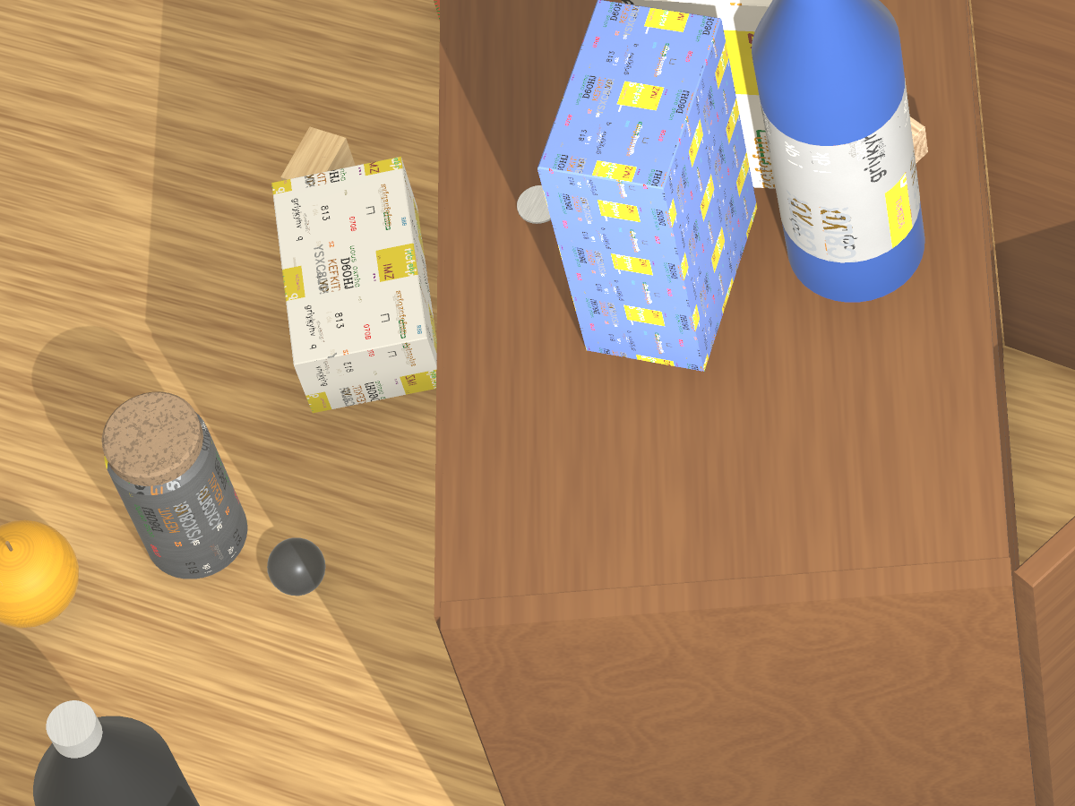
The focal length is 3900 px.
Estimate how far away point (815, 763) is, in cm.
220.6
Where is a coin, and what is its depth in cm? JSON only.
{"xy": [533, 205], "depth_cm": 219.8}
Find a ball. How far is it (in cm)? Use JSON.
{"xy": [296, 566], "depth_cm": 264.5}
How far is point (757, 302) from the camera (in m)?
2.144
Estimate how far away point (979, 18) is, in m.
2.368
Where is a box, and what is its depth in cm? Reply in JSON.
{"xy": [649, 184], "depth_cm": 197.8}
